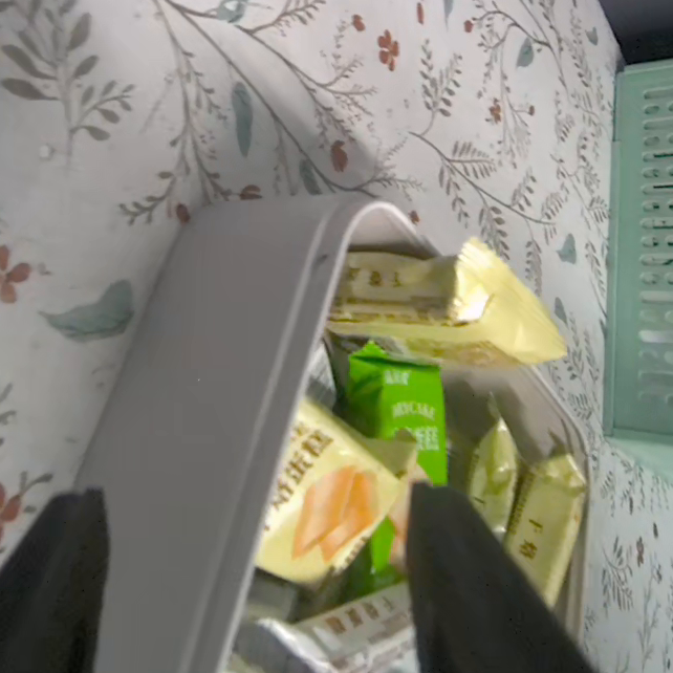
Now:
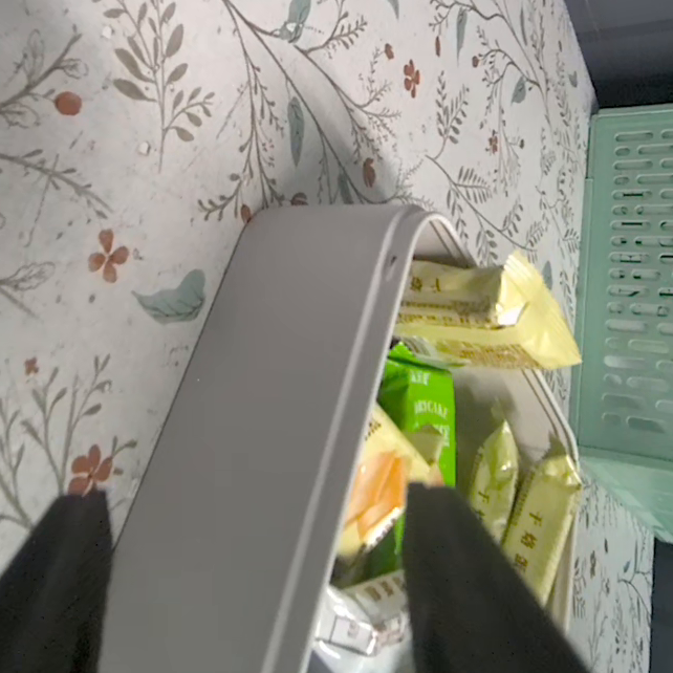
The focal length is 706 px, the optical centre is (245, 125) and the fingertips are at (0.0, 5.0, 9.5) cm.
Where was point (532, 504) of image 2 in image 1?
[532, 509]
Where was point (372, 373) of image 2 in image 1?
[294, 387]
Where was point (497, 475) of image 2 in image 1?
[493, 478]
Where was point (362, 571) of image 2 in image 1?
[333, 598]
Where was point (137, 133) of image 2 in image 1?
[36, 137]
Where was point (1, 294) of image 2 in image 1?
out of view
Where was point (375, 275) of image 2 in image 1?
[303, 277]
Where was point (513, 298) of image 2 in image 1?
[473, 290]
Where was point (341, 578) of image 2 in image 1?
[303, 607]
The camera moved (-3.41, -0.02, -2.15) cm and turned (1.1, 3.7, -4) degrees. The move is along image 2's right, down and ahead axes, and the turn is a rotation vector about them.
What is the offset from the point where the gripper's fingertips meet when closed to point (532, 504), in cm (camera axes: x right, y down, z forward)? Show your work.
Match in image 1: (532, 509)
Lens distortion: small
With the camera's turn undone = (532, 509) rotated by (-1.1, -3.7, 4) degrees = (456, 535)
Parallax in x = 456 - 532 = -76 px
Pixels from centre = 456 - 245 = 211 px
Depth = (focal length * move right - pixels from centre * move ahead) / parallax = (706 * (-3.41) - 211 * (-2.15)) / (-76) = (-2407.46 - (-453.65)) / (-76) = -1953.81 / (-76) = 25.7 cm
Right of the camera: about 10.5 cm
Down from the camera: about 12.9 cm
Offset = (right, down, depth) - fingertips = (10.5, 12.9, 25.7) - (0.0, 5.0, 9.5) = (10.5, 7.9, 16.2) cm
Between the fingers? no
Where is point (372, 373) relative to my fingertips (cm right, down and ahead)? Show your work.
Match in image 1: (294, 387)
Lens distortion: small
With the camera's turn undone = (294, 387) rotated by (-1.1, -3.7, 4) degrees = (230, 403)
Parallax in x = 230 - 372 = -142 px
Pixels from centre = 230 - 245 = -15 px
Depth = (focal length * move right - pixels from centre * move ahead) / parallax = (706 * (-3.41) - (-15) * (-2.15)) / (-142) = (-2407.46 - 32.25) / (-142) = -2439.71 / (-142) = 17.2 cm
Right of the camera: about 3.1 cm
Down from the camera: about 5.7 cm
Offset = (right, down, depth) - fingertips = (3.1, 5.7, 17.2) - (0.0, 5.0, 9.5) = (3.1, 0.7, 7.7) cm
Between the fingers? no
